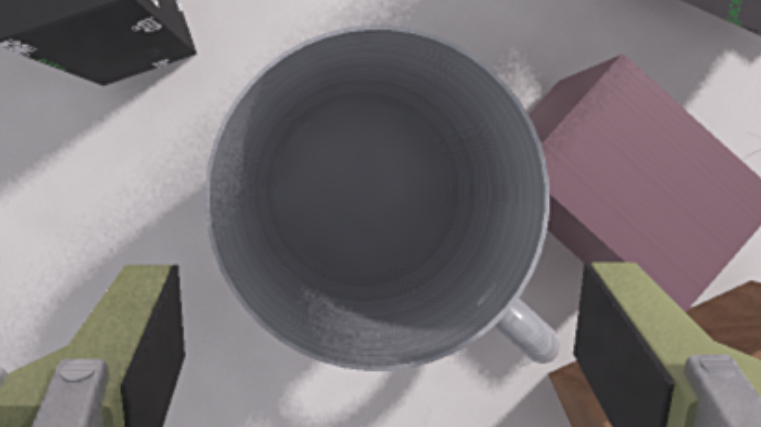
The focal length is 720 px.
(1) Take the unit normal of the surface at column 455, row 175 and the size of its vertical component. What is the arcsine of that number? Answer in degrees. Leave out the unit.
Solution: 9
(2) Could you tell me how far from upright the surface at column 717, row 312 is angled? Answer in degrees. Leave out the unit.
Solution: 0
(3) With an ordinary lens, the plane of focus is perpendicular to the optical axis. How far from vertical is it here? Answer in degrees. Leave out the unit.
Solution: 85
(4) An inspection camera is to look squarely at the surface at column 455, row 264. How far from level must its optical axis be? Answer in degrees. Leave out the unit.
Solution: 5
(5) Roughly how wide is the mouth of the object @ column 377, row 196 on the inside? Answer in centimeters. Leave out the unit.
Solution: 8
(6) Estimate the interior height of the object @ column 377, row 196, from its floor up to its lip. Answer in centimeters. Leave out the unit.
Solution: 10
